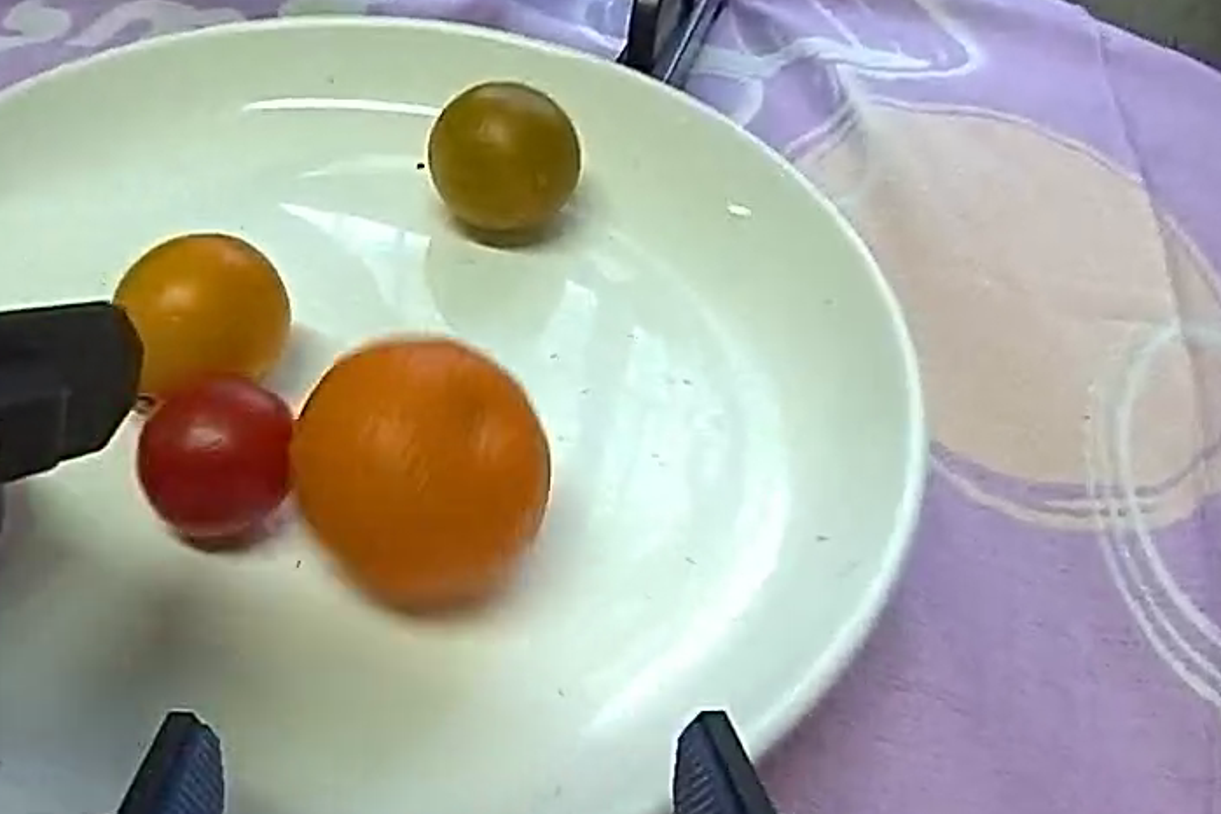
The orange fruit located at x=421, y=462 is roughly 5 cm across.
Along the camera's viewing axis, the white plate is 24 cm out.
